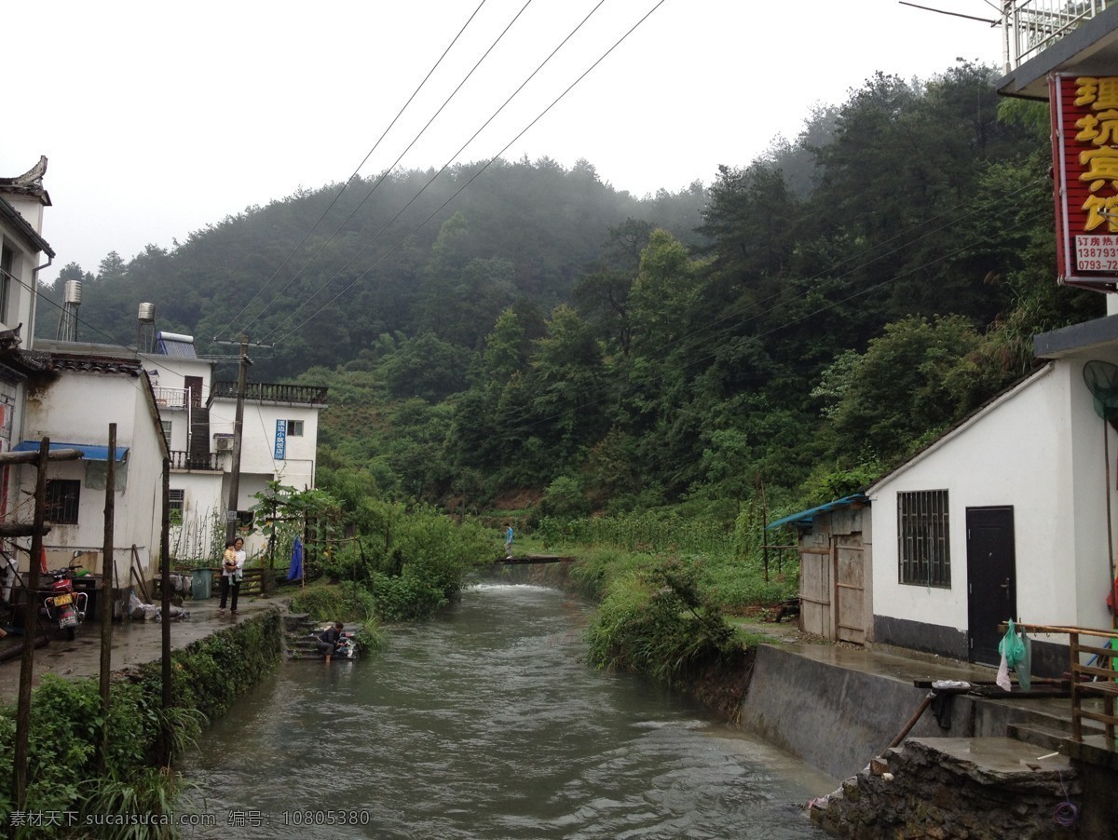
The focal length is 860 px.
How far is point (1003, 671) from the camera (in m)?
8.94
